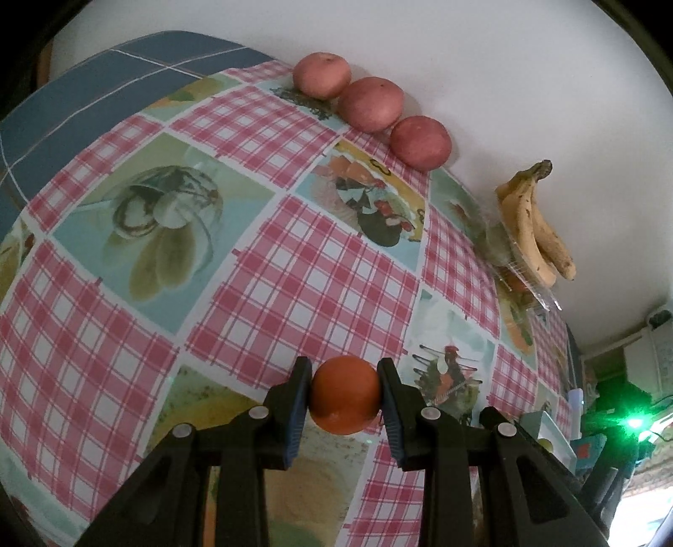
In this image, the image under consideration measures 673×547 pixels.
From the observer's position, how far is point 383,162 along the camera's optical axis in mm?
261

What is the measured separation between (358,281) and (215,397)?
0.379ft

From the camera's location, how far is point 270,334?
0.14 metres

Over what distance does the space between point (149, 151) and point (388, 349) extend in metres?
0.23

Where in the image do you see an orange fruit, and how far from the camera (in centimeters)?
(345,396), 9.4 centimeters

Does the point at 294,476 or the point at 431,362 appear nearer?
the point at 294,476

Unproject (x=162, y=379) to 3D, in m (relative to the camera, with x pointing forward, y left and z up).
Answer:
(0.097, 0.085, -0.040)

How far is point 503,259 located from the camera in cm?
26.7

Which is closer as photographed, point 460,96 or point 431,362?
point 431,362

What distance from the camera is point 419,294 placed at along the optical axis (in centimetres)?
20.1

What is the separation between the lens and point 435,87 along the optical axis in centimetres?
26.3

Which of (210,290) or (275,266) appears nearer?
(210,290)

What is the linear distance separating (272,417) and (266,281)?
0.286 feet

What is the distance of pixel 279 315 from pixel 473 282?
20.8 cm

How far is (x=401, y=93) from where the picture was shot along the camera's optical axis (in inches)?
9.27

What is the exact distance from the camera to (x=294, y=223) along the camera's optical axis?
0.17 metres

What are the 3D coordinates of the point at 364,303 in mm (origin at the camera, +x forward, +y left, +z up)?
(173, -16, -5)

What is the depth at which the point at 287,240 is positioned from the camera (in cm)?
16.0
